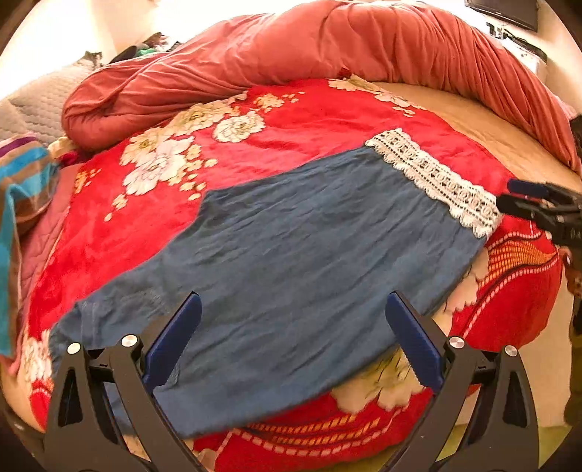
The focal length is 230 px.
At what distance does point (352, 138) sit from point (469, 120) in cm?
35.8

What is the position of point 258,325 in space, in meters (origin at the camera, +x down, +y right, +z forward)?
(0.071, -0.025, 0.169)

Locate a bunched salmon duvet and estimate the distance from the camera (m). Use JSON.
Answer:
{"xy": [329, 48], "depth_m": 0.480}

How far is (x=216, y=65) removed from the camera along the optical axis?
0.46 metres

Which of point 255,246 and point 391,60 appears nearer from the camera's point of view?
point 255,246

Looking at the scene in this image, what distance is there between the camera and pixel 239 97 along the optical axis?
49.9 cm

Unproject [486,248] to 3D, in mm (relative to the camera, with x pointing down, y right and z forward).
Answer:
(14, 209, 177)

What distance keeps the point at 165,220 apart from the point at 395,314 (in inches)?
11.06

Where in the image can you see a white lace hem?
(436,181)

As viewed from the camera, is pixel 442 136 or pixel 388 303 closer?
pixel 388 303

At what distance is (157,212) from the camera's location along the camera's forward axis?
11.10 inches

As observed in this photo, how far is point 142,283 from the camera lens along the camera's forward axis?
198 millimetres

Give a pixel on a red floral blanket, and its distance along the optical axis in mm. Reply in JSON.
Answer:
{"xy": [278, 133], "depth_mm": 371}

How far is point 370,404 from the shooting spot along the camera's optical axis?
0.414ft

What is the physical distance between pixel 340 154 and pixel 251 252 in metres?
0.18

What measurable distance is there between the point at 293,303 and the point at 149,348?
0.12 metres

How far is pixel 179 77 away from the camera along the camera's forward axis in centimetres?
45.1

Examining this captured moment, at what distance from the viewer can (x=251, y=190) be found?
0.864ft

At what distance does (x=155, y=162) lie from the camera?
375mm

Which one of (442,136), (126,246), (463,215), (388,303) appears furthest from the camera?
(442,136)
